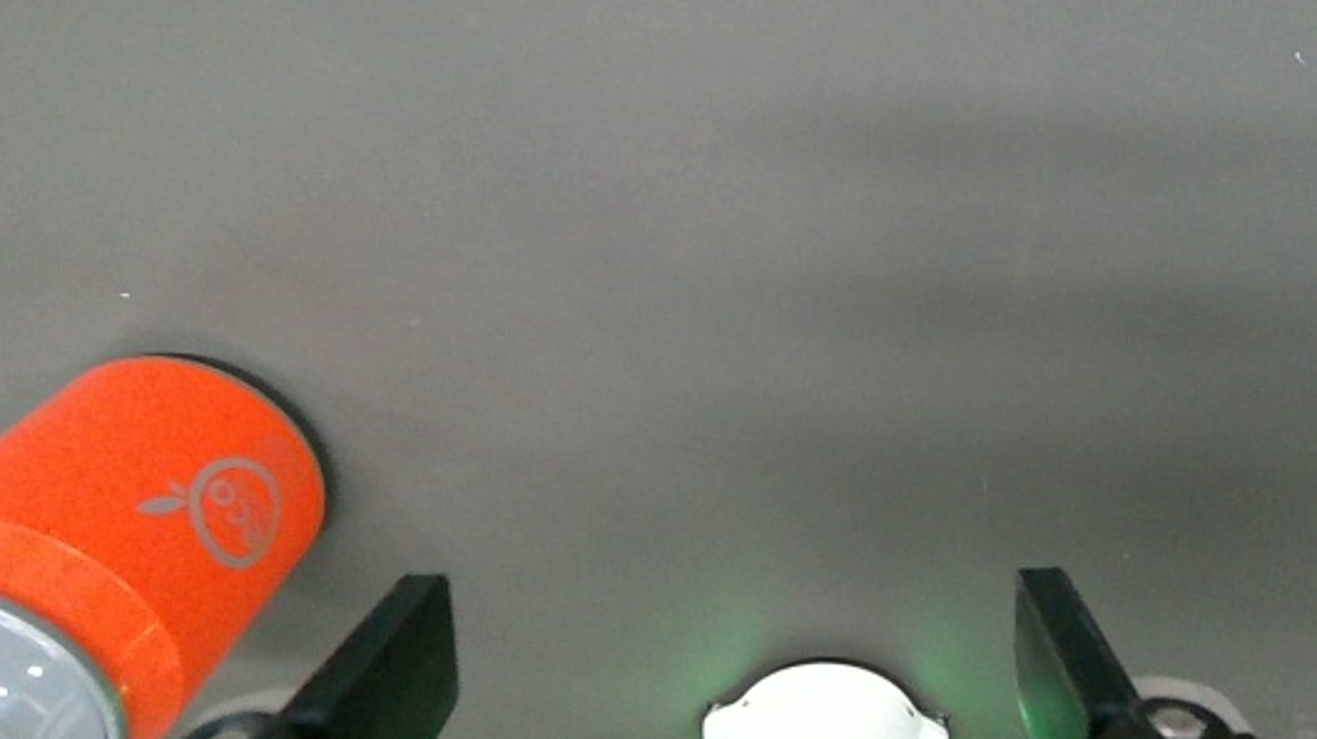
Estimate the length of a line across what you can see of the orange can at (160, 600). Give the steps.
Actual span ≈ 22.8 cm
Opposite edges: (160, 357), (160, 737)
Span in the image = 737 - 357 = 380 px
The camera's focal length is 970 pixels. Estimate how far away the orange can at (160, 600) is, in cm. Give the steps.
Distance from the camera = focal length × actual span / span in the image = 970 × 22.8 / 380 = 58.2 cm
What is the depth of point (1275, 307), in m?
0.594
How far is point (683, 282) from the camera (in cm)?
59.8
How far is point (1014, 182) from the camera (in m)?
0.566
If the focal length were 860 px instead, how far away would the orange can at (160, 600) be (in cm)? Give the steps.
Distance from the camera = focal length × actual span / span in the image = 860 × 22.8 / 380 = 51.6 cm
